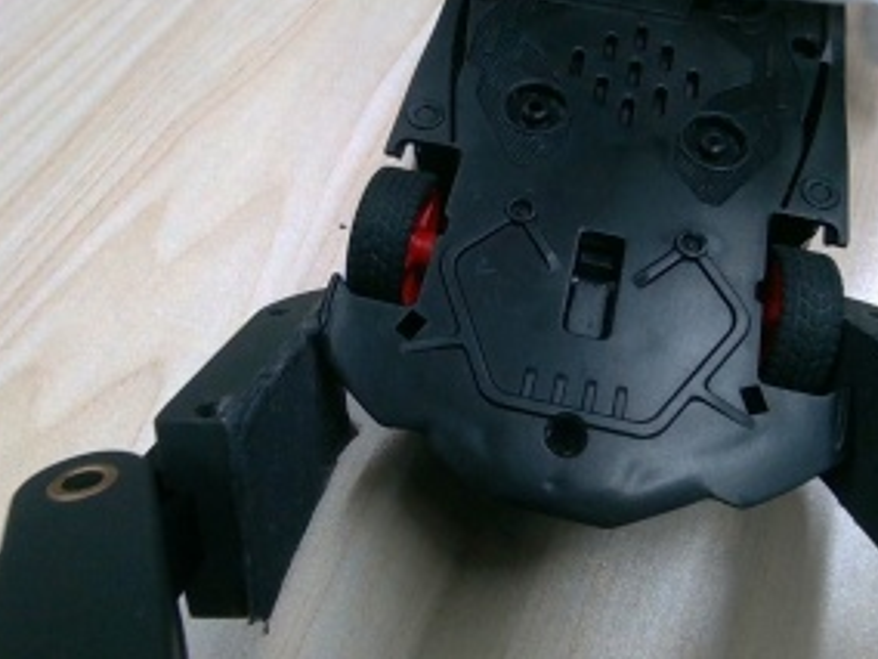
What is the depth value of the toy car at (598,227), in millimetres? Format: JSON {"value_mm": 82}
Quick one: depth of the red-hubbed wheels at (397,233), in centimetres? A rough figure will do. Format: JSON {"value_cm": 8}
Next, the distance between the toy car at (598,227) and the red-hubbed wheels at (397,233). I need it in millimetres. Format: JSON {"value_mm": 25}
